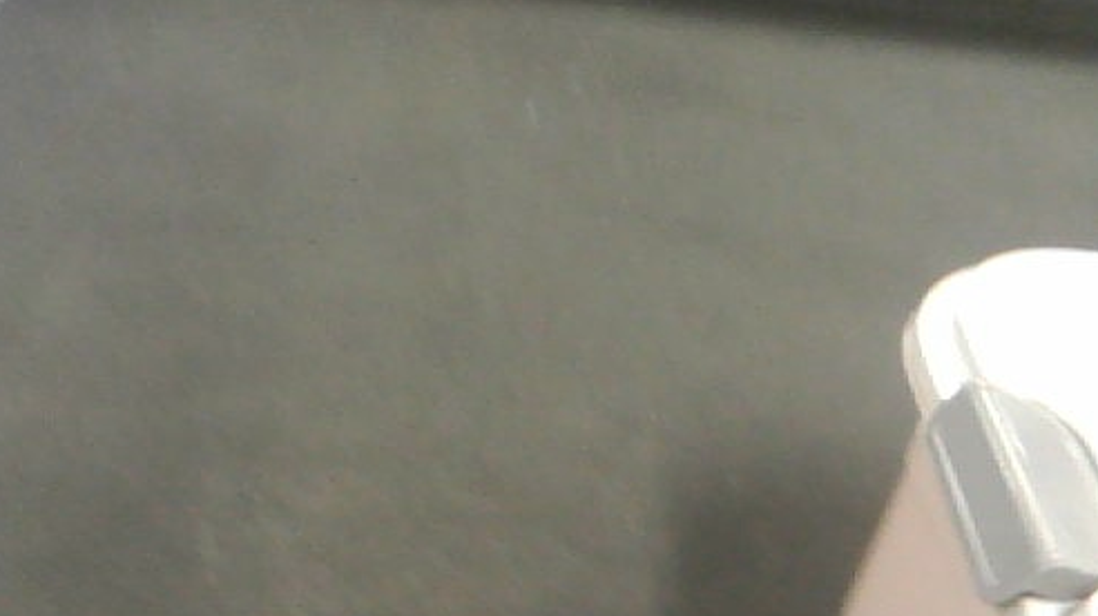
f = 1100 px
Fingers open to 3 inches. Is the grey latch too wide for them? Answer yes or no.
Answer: No
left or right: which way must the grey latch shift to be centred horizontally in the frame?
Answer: Left
